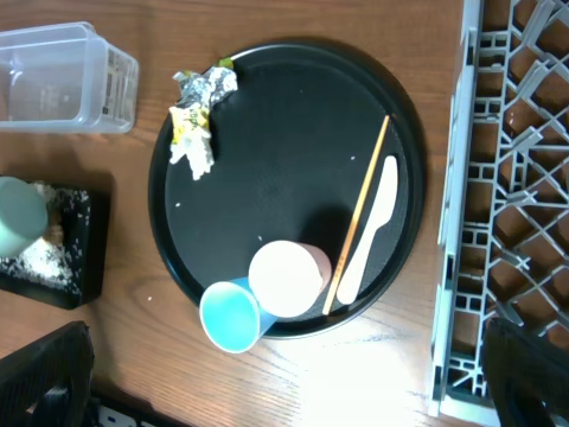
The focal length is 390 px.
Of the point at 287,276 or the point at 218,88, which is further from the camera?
the point at 218,88

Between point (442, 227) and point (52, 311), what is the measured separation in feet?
2.02

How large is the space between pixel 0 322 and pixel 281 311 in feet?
1.93

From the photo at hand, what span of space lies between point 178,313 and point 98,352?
6.59 inches

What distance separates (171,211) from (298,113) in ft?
0.73

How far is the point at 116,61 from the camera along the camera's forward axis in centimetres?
52.0

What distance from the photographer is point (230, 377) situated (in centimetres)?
51.3

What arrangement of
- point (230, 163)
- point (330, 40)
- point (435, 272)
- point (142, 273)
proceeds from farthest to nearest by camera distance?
point (142, 273), point (230, 163), point (330, 40), point (435, 272)

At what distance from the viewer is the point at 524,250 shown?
0.38m

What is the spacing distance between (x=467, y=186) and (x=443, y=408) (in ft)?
0.76

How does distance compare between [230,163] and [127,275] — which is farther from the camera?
[127,275]

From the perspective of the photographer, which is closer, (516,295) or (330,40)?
(516,295)

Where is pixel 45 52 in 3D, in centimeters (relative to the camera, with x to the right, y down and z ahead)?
(-36.6, -24.7, 58.6)

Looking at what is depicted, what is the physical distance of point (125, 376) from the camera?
578 millimetres

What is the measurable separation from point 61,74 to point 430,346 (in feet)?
2.21

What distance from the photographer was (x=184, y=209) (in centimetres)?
53.4

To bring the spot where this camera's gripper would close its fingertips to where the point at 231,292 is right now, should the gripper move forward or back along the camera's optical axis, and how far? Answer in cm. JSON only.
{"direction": "forward", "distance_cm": 31.9}

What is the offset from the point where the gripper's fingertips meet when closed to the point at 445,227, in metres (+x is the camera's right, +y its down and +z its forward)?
(0.152, -0.022, 0.269)

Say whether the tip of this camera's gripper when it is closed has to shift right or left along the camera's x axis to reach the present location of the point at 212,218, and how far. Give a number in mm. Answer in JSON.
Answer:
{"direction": "left", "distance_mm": 97}

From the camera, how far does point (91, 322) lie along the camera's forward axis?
0.60 metres

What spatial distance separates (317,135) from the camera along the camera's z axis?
1.528 ft

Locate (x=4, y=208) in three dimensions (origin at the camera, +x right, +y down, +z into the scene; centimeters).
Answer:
(-37.2, -0.7, 50.9)

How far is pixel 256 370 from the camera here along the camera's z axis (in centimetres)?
49.9

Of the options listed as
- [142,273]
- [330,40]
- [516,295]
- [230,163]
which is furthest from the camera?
[142,273]

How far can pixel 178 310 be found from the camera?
0.54m

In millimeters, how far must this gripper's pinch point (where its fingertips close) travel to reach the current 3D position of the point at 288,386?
428

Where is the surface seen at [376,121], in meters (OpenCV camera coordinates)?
(0.105, -0.105, 0.438)
